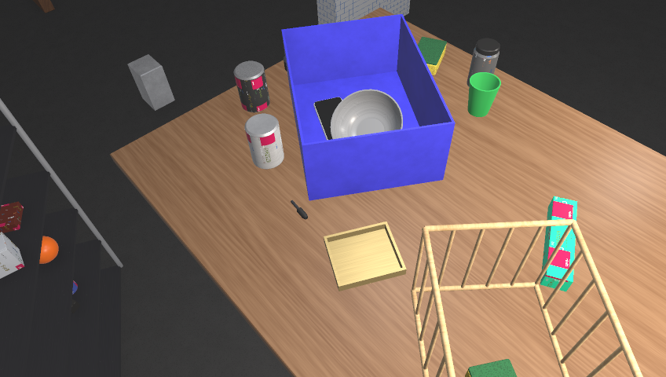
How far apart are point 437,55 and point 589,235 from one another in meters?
0.604

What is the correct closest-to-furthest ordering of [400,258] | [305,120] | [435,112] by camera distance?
[400,258]
[435,112]
[305,120]

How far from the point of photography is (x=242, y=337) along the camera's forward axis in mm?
1654

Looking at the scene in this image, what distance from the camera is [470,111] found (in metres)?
1.186

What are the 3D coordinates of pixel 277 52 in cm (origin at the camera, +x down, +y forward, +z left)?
(-76.6, 270.4, 31.1)

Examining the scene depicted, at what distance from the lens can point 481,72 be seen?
1.156 meters

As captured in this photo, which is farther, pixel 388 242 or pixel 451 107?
pixel 451 107

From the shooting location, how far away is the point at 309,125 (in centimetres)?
118.8

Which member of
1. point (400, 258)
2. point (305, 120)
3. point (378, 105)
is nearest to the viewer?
point (400, 258)

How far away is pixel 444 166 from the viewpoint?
3.380ft

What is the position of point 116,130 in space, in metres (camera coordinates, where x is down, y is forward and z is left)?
(-0.281, 2.344, 1.054)

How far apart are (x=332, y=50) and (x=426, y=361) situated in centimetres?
79.3

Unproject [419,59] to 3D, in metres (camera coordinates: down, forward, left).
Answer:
(-0.291, 1.083, -0.195)

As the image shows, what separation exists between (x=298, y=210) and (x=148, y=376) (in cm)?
96.7

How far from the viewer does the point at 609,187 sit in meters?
1.033

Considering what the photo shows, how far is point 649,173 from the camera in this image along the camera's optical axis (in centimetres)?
105.3

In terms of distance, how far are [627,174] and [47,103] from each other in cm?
260.6

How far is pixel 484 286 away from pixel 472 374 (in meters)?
0.179

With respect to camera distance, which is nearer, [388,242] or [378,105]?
[388,242]

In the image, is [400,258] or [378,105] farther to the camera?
[378,105]

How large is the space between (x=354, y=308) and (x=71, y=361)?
1024mm

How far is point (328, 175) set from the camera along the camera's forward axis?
98.9 cm

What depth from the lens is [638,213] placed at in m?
0.987
